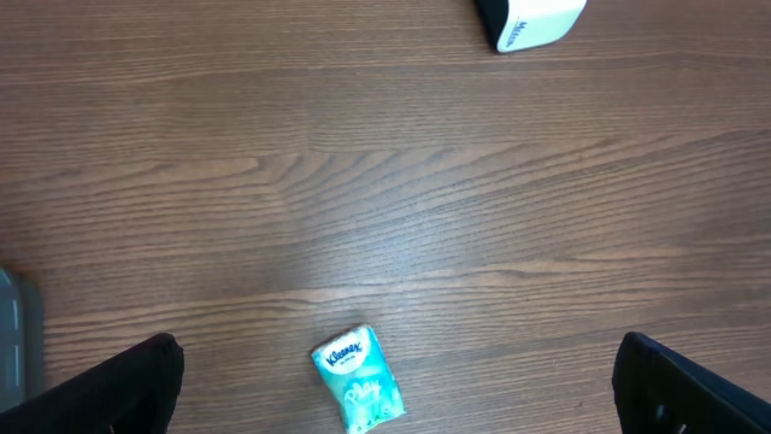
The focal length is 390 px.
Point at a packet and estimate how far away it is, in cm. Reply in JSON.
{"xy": [349, 359], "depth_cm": 30.4}
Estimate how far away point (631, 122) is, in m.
0.425
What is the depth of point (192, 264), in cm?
32.9
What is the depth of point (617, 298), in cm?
38.1
